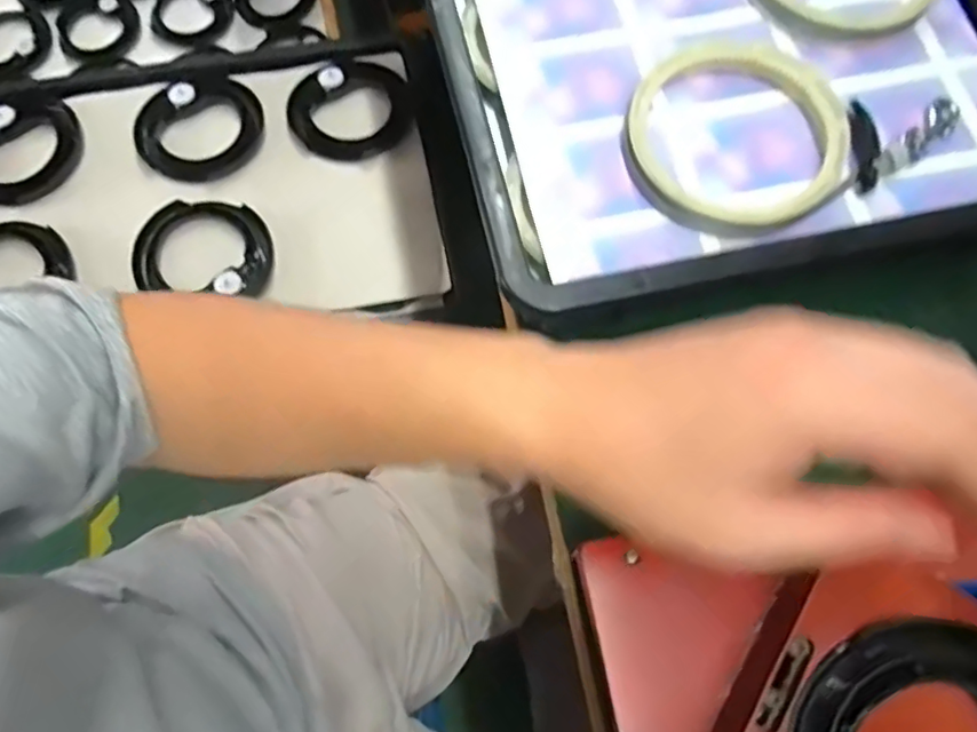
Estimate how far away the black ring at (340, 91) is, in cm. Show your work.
Edge pixels: (286, 111), (413, 111)
Actual size ~ 14.0 cm
Size in pixels = 413 - 286 = 127 px
Focal length ~ 640 px
Depth = focal length * actual size / size in pixels = 640 * 14.0 / 127 = 70.6 cm
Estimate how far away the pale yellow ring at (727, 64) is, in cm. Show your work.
Edge pixels: (622, 136), (852, 138)
Actual size ~ 13.5 cm
Size in pixels = sqrt((852 - 622)**2 + (138 - 136)**2) = 230 px
Depth = focal length * actual size / size in pixels = 640 * 13.5 / 230 = 37.6 cm
